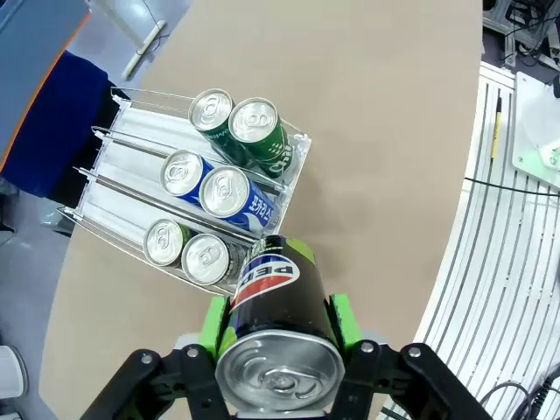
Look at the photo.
which farther the black beverage can at <273, 319> vs the dispenser at <113, 166>	The dispenser.
the surface at <404, 391>-to-surface at <430, 305> depth gap	37.6 centimeters.
front-most of the surface at <51, 301>, the surface at <287, 373>	The surface at <287, 373>.
lens-to-surface at <290, 67> distance	47.8 centimeters.
the surface at <41, 267> z distance from camera	160.3 centimeters.
the surface at <219, 38> range from camera	52.5 centimeters.
the surface at <287, 373> ↔ the dispenser at <113, 166> distance	51.9 centimeters.
the surface at <290, 67> / the black beverage can at <273, 319> distance	45.6 centimeters.
